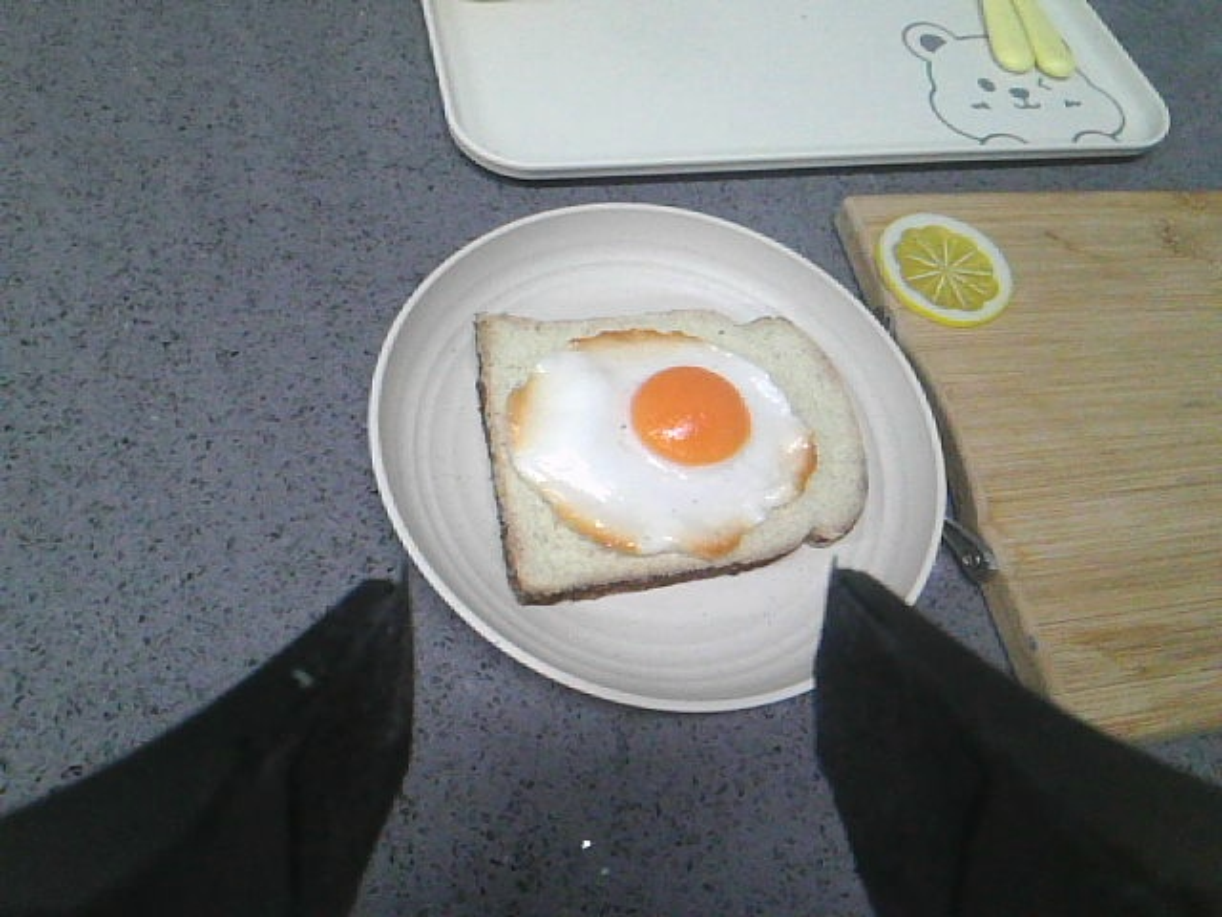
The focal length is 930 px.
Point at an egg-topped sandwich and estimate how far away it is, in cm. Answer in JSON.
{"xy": [673, 447], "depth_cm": 31.3}
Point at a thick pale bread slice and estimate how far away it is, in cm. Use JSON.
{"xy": [554, 564], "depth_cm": 29.3}
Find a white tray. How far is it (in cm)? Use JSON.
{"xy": [558, 86], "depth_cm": 44.2}
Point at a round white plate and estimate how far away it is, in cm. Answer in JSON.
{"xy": [728, 640], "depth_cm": 30.4}
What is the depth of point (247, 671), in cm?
27.6
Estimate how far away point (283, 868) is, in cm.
7.8
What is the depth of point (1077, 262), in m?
0.425
